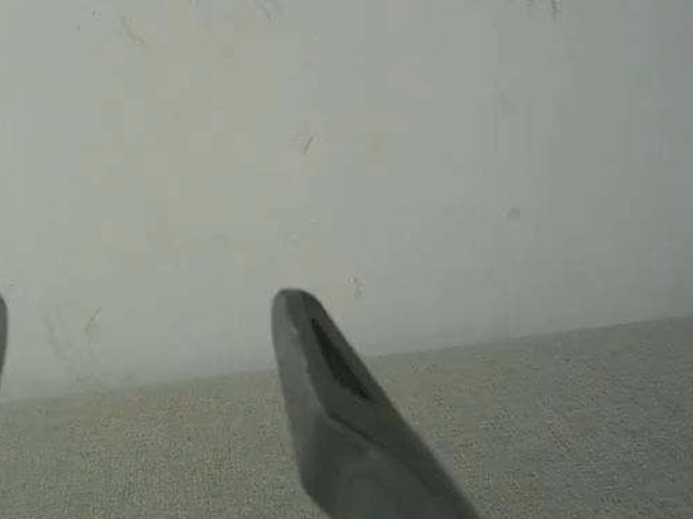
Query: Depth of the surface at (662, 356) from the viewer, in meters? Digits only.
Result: 0.436
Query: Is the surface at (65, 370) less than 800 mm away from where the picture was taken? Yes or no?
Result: yes
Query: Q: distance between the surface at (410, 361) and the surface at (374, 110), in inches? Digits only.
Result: 7.4
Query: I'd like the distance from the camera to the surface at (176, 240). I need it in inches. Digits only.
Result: 21.3
